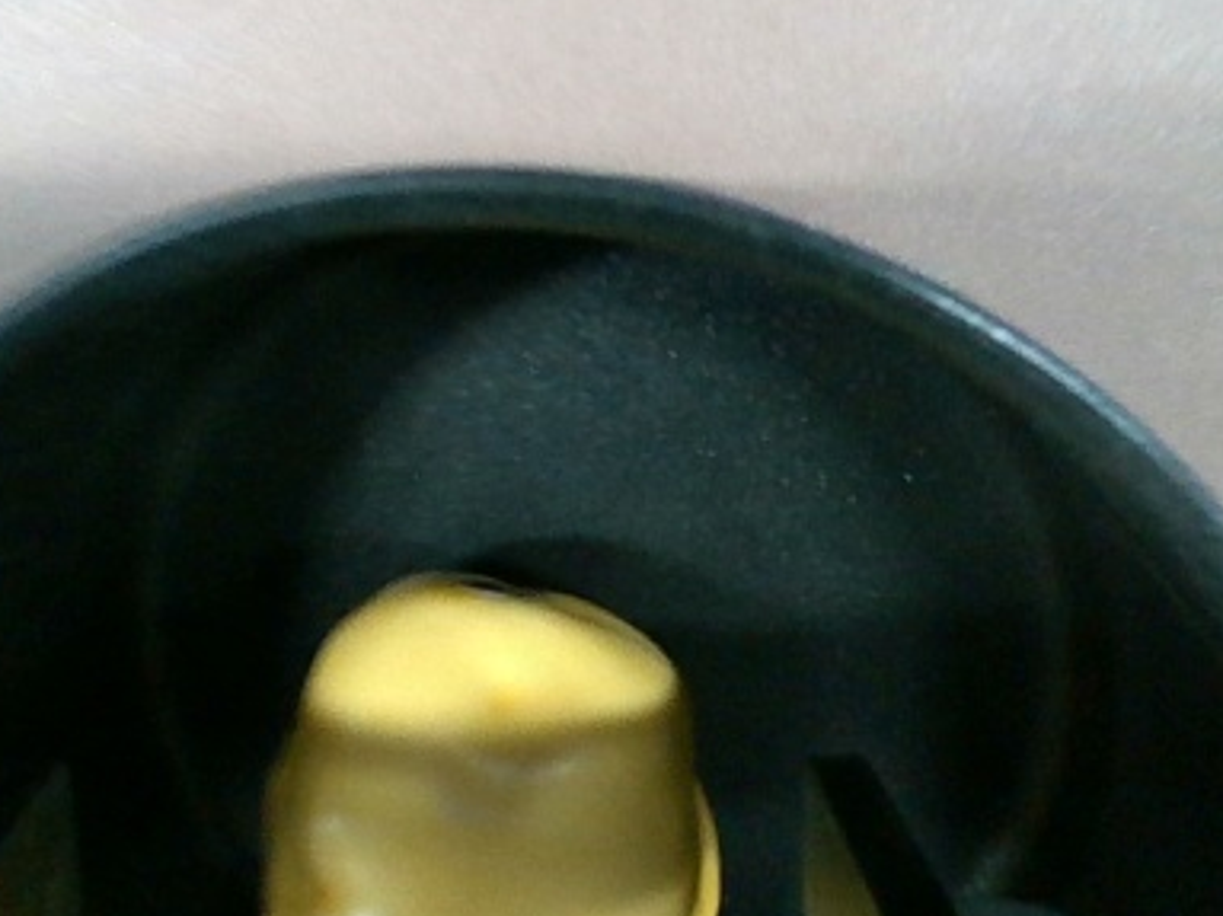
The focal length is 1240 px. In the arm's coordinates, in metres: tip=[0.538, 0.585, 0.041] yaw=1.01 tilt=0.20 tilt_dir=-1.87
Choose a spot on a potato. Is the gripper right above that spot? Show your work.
Potato: at (493, 869)
Going straight down, the gripper lands at: (440, 780)
Gap right in the picture ≈ 0.010 m
Gap up in the picture ≈ -0.004 m
Picture right, in the arm's axes = (cos(yaw), sin(yaw)) = (cos(1.01), sin(1.01)) = (0.532, 0.847)
Picture up, in the arm's axes = (-sin(yaw), cos(yaw)) = (-0.847, 0.532)
Move = gap right × picture right + gap up × picture up = 0.010 × (0.532, 0.847) + (-0.004) × (-0.847, 0.532) = (0.009, 0.006) m
Goal = tip + move = (0.538, 0.585) + (0.009, 0.006) = (0.547, 0.591) m
Length of the move = √(0.009² + 0.006²) = 0.011 m
Lined up (within 0.02 m)? 0.011 < 0.02, so yes
